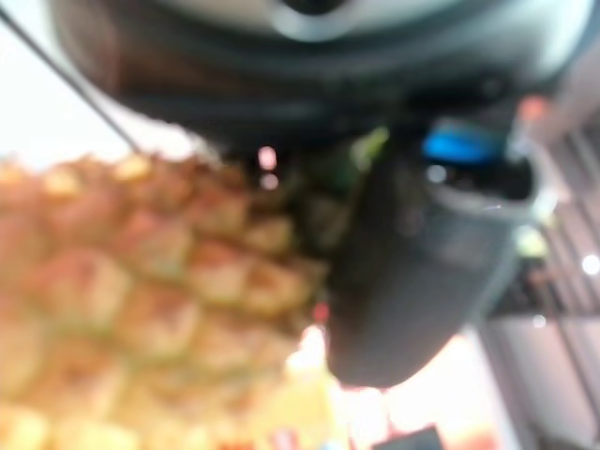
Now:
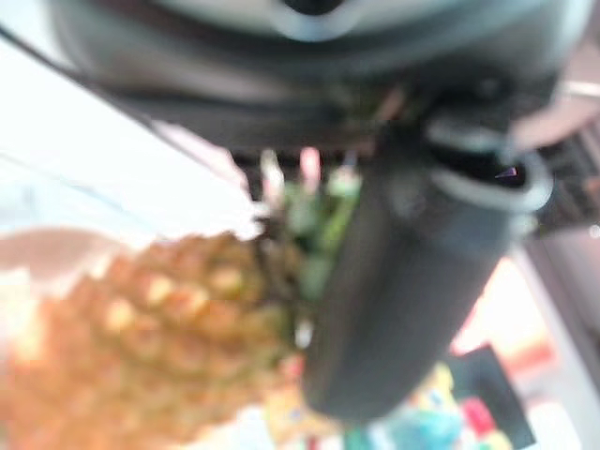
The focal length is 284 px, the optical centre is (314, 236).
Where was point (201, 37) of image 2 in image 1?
on the gripper
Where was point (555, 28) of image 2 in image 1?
on the gripper
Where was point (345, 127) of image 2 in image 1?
on the gripper
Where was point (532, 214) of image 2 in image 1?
on the gripper
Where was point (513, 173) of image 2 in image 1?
on the gripper
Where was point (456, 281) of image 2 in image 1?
on the gripper
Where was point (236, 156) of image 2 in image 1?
on the gripper
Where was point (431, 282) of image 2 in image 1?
on the gripper
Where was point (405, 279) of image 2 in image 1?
on the gripper
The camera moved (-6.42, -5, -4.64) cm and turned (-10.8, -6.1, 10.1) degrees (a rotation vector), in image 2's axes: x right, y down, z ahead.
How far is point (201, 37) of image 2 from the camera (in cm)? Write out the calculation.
Match in image 1: it moves with the camera, so can't triangulate
Depth by eye: about 4.8 cm
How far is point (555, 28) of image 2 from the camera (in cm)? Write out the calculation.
Match in image 1: it moves with the camera, so can't triangulate
Depth by eye: about 4.8 cm
